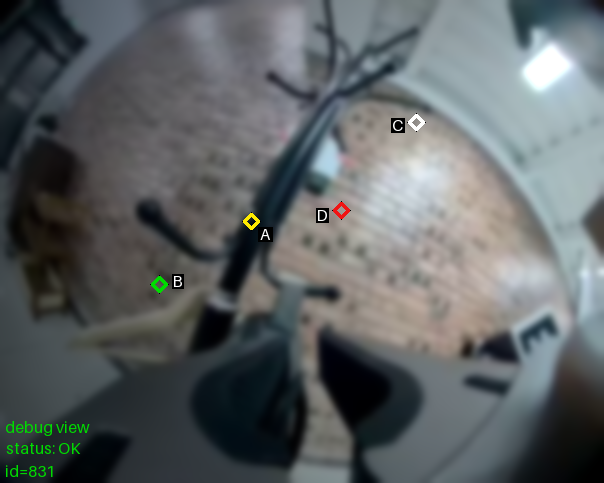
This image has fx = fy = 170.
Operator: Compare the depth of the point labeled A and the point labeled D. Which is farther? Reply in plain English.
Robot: Between the point labeled A and the point labeled D, the more distant from the lens is the point labeled D.
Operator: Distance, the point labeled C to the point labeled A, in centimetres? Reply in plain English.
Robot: distance from the point labeled C to the point labeled A is roughly 120.3 cm
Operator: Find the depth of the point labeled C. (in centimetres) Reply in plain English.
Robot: The distance between the lens and the point labeled C is 81.3 cm.
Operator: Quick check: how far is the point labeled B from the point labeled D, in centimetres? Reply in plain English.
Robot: From the point labeled B to the point labeled D it is 88.3 cm.
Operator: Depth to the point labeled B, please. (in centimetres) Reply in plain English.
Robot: The camera is separated from the point labeled B by 62.3 cm.
